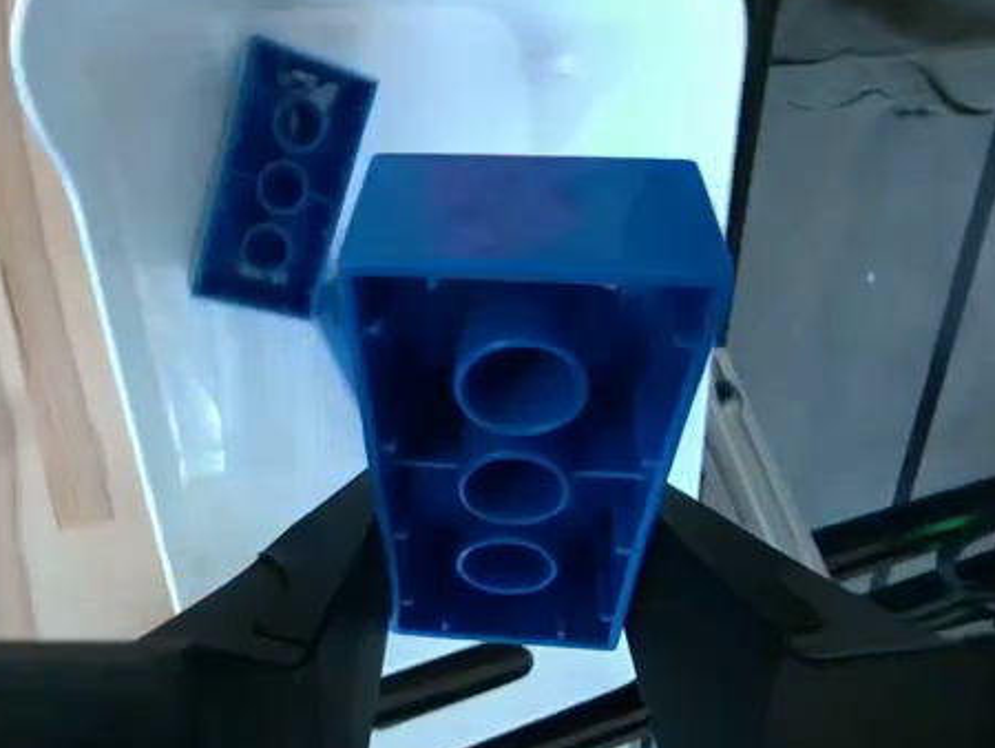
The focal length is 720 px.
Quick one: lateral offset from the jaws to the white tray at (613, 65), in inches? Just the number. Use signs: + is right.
1.5

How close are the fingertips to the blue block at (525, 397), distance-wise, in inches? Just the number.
1.6

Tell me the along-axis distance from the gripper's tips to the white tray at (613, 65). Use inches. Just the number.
4.6

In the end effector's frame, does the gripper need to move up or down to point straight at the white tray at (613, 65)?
up

